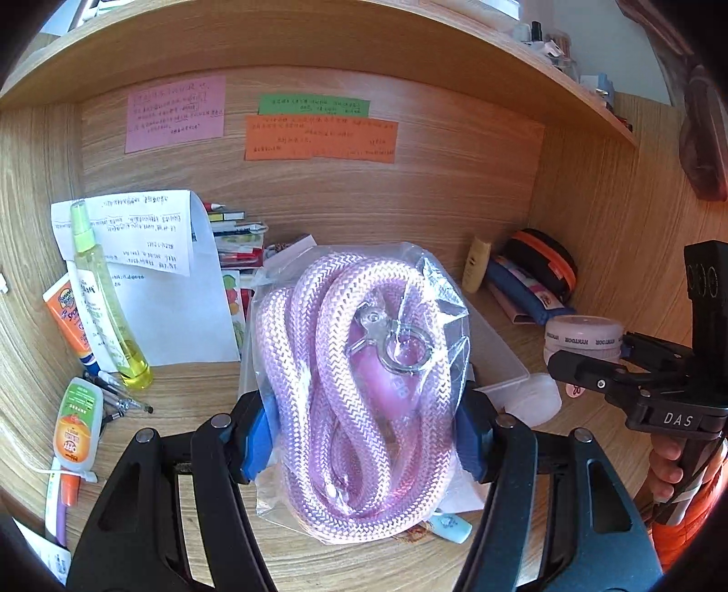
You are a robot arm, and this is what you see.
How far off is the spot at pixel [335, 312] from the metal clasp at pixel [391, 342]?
Approximately 0.021 m.
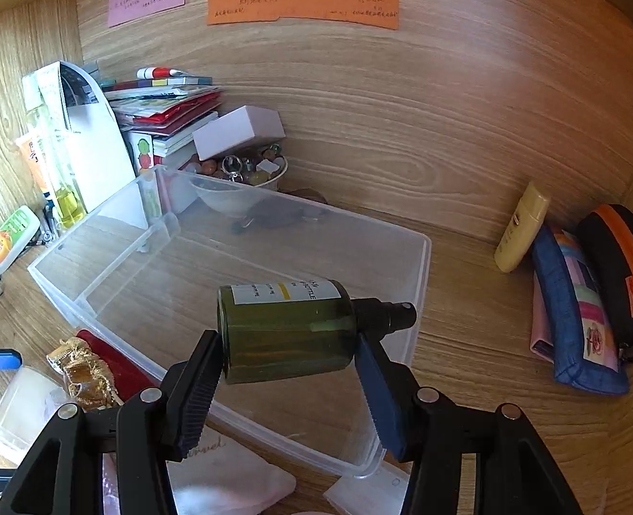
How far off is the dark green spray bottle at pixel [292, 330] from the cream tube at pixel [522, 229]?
Approximately 0.268 m.
